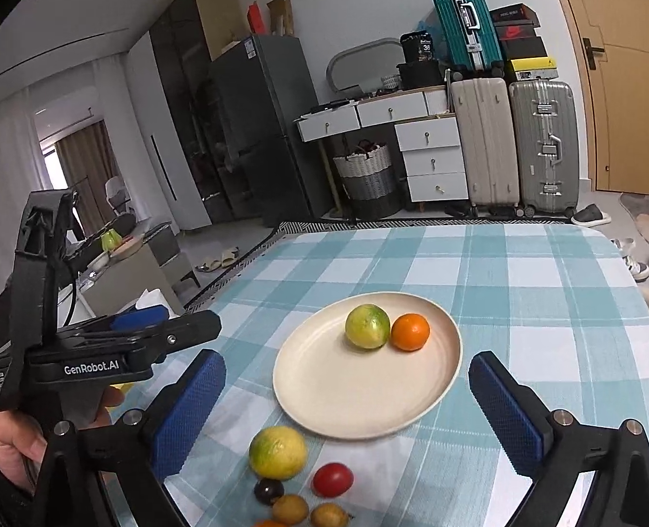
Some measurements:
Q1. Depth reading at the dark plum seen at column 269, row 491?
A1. 7.0 inches.

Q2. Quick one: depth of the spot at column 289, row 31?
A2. 67.7 inches.

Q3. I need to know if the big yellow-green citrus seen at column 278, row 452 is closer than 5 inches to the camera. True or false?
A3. False.

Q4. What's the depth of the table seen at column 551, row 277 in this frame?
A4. 12.0 inches.

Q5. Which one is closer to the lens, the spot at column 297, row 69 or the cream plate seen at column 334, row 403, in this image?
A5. The cream plate seen at column 334, row 403.

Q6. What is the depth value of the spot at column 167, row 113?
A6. 89.6 inches.

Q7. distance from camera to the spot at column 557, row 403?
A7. 6.8 inches.

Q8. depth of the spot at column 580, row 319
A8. 9.1 inches.

